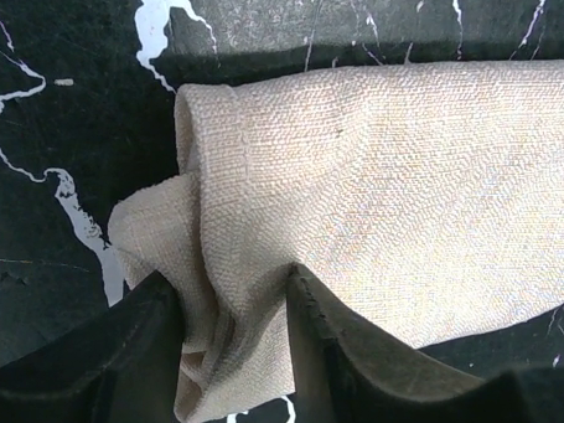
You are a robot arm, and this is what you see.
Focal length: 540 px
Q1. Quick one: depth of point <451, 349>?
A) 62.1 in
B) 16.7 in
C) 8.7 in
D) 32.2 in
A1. C

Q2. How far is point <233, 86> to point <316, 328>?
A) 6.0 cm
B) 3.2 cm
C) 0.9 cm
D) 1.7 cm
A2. A

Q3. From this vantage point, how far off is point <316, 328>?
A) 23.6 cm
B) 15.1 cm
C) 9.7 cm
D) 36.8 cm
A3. C

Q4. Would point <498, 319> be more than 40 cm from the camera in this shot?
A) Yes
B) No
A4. B

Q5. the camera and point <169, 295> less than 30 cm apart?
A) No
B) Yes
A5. B

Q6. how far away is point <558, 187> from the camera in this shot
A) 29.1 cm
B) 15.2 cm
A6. B

